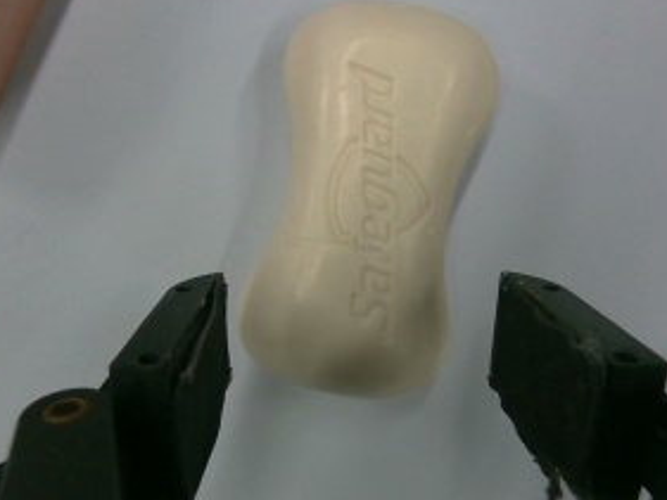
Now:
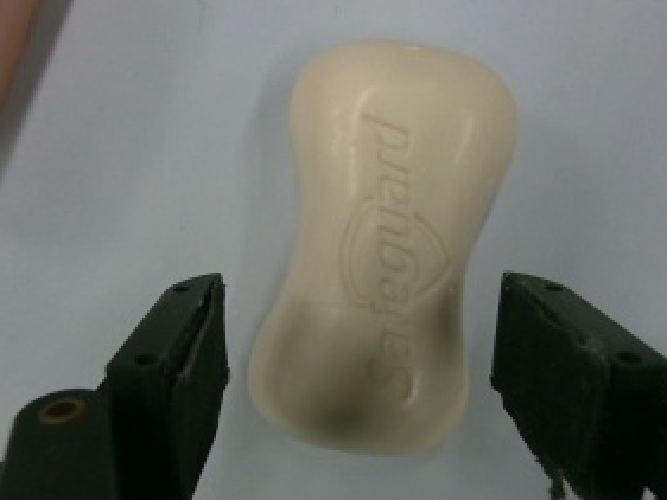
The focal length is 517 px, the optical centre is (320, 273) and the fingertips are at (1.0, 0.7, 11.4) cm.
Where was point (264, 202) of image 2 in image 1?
[259, 159]
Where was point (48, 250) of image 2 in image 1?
[53, 200]
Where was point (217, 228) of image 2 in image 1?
[214, 184]
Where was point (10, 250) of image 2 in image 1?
[16, 200]
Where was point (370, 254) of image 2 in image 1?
[354, 193]
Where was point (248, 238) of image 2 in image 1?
[242, 193]
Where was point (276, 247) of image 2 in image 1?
[269, 202]
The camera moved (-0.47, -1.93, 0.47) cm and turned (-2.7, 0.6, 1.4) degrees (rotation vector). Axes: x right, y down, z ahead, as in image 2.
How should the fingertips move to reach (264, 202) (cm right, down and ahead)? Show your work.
Match in image 1: (259, 159)
Lens distortion: small
With the camera's turn undone = (259, 159) rotated by (2.7, -0.6, -1.4) degrees = (250, 135)
Shift in y = 135 - 202 = -67 px
Pixels from centre = 135 - 273 = -138 px
Depth = (focal length × move down - pixels from centre × move ahead) / shift = (517 × (-1.93) - (-138) × 0.47) / (-67) = (-997.81 - (-64.86)) / (-67) = -932.95 / (-67) = 13.9 cm
Right of the camera = (x - centre x) × depth / focal length = (264 - 320) × 13.9 / 517 = -1.5 cm
Down from the camera = (y - centre y) × depth / focal length = (202 - 273) × 13.9 / 517 = -1.9 cm
Offset = (right, down, depth) - fingertips = (-1.5, -1.9, 13.9) - (1.0, 0.7, 11.4) = (-2.5, -2.6, 2.5) cm
Is that point where the fingertips would close? no
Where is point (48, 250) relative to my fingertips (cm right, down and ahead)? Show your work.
Match in image 1: (53, 200)
Lens distortion: small
With the camera's turn undone = (53, 200) rotated by (2.7, -0.6, -1.4) degrees = (42, 181)
Shift in y = 181 - 250 = -69 px
Pixels from centre = 181 - 273 = -92 px
Depth = (focal length × move down - pixels from centre × move ahead) / shift = (517 × (-1.93) - (-92) × 0.47) / (-69) = (-997.81 - (-43.24)) / (-69) = -954.57 / (-69) = 13.8 cm
Right of the camera = (x - centre x) × depth / focal length = (48 - 320) × 13.8 / 517 = -7.3 cm
Down from the camera = (y - centre y) × depth / focal length = (250 - 273) × 13.8 / 517 = -0.6 cm
Offset = (right, down, depth) - fingertips = (-7.3, -0.6, 13.8) - (1.0, 0.7, 11.4) = (-8.3, -1.3, 2.4) cm
Is that point where the fingertips would close? no
